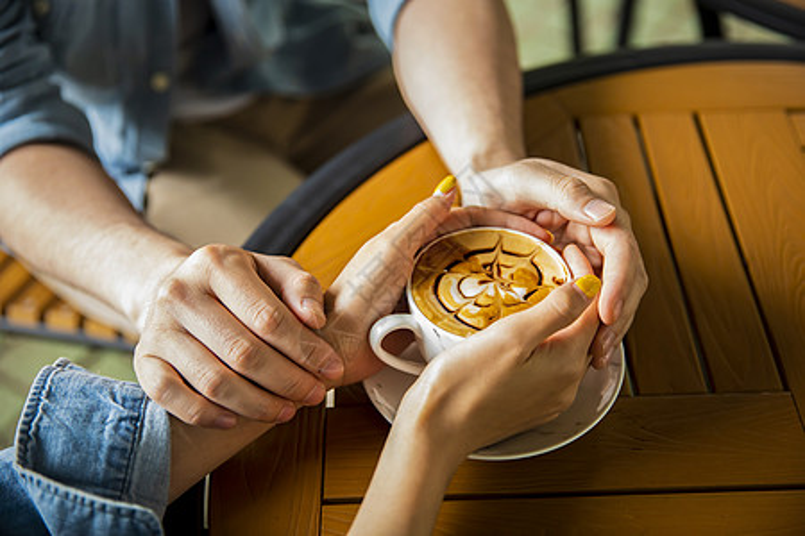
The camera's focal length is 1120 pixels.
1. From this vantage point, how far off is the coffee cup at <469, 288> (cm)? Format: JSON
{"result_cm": 65.9}
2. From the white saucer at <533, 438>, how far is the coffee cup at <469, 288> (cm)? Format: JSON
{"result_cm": 9.5}
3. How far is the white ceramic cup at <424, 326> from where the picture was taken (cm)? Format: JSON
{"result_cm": 63.7}
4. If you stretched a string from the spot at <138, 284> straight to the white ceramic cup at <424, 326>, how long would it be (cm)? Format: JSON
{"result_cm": 21.4}
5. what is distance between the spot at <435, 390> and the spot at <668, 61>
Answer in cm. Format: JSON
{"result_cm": 40.2}
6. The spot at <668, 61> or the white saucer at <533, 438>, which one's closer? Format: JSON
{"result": "white saucer at <533, 438>"}
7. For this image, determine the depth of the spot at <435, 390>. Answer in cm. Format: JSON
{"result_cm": 61.4}
